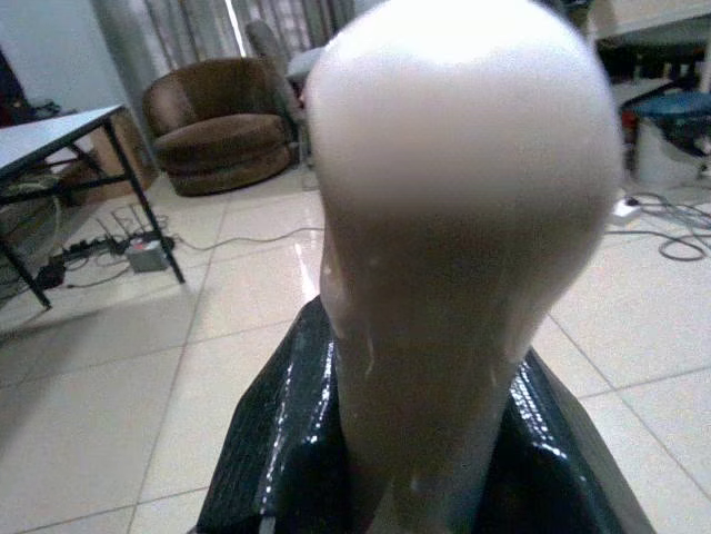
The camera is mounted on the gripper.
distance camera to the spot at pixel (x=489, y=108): 2.1 inches.
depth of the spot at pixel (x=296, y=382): 2.4 inches.
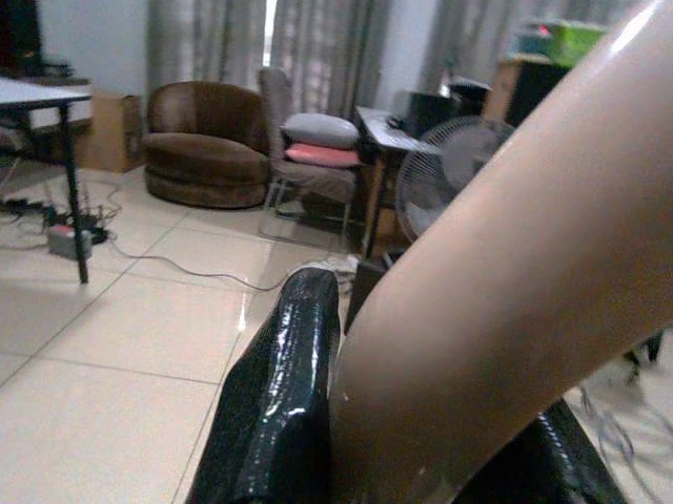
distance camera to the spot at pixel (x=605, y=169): 2.1 inches.
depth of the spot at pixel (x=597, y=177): 2.1 inches.
